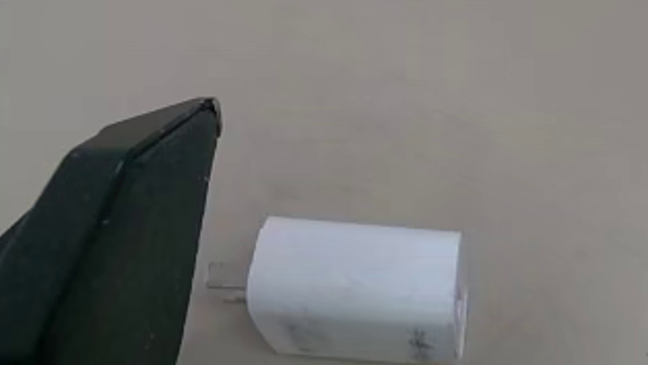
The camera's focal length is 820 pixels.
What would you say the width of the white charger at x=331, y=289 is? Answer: Approximately 3.3 centimeters.
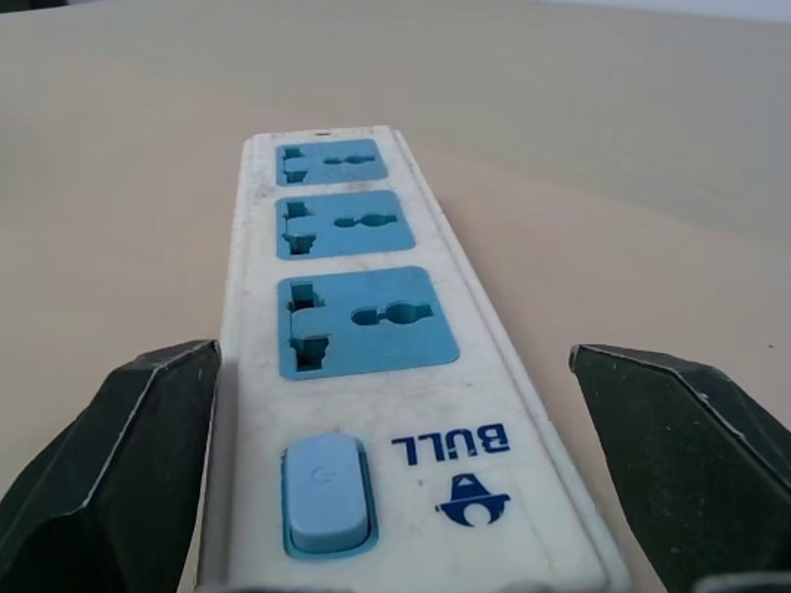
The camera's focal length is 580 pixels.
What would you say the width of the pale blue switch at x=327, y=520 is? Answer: Approximately 1.2 centimeters.
